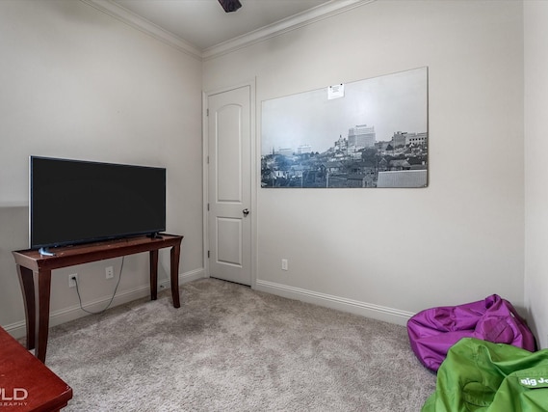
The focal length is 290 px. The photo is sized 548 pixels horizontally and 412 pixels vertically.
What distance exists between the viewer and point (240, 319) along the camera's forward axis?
254cm

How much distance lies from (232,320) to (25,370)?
6.31 ft

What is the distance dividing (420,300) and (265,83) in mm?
2615

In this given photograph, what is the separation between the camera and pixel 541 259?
170 cm

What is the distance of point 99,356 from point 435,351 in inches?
86.6

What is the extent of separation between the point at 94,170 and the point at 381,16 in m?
2.72

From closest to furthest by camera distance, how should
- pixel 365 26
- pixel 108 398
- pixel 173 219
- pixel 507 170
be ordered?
1. pixel 108 398
2. pixel 507 170
3. pixel 365 26
4. pixel 173 219

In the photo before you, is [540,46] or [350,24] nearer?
[540,46]

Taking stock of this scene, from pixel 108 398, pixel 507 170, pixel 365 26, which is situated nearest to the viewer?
pixel 108 398

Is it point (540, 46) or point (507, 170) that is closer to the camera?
point (540, 46)

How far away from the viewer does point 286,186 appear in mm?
3061

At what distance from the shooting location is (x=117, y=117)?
9.22 feet

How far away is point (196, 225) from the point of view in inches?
144

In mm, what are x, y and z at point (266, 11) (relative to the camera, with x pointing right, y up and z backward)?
(-77, 1901, -2823)

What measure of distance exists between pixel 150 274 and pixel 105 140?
141 cm

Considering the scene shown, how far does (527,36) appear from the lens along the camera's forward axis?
6.32ft

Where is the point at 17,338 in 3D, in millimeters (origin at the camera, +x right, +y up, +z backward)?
(-1963, -1011, -2182)

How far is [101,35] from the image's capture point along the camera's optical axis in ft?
8.77

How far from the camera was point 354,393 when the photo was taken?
163 centimetres

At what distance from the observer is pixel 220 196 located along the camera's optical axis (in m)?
3.62

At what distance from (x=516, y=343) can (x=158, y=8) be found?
383 centimetres

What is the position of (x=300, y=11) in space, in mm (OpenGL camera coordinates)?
(253, 1908, -2838)

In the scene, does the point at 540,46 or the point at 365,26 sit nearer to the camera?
the point at 540,46
